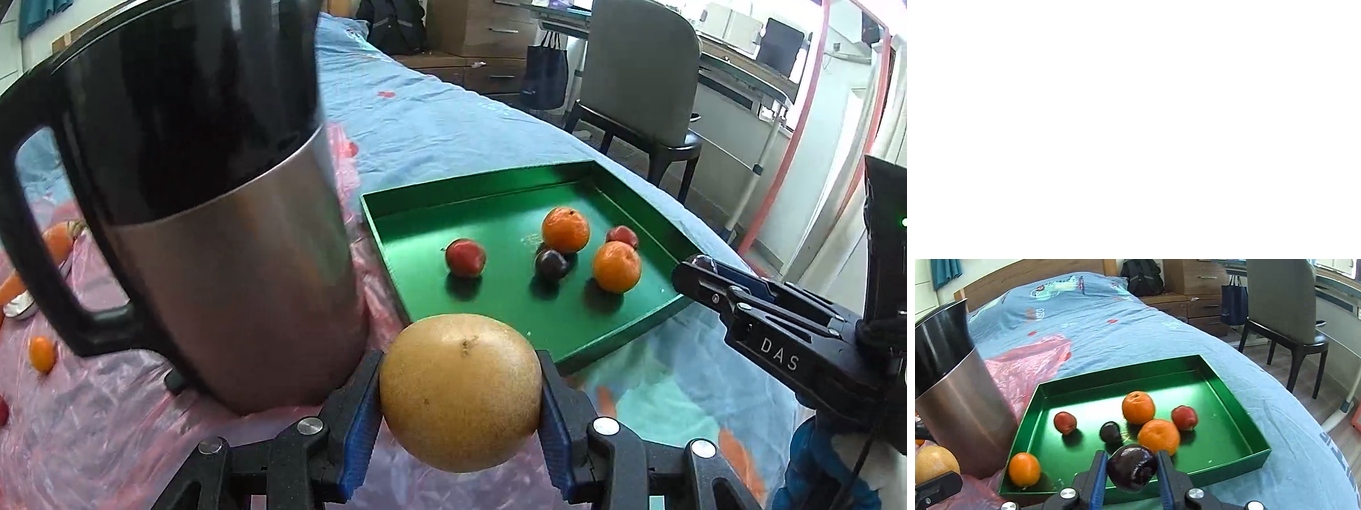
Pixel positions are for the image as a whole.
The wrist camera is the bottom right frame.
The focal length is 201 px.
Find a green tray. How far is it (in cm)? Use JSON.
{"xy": [1235, 446], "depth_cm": 21.6}
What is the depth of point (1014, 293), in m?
1.021
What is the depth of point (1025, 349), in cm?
54.7
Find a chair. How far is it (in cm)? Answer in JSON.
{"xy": [1283, 308], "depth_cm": 63.7}
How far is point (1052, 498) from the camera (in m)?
0.073
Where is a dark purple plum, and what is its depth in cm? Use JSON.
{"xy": [1132, 472], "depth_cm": 10.5}
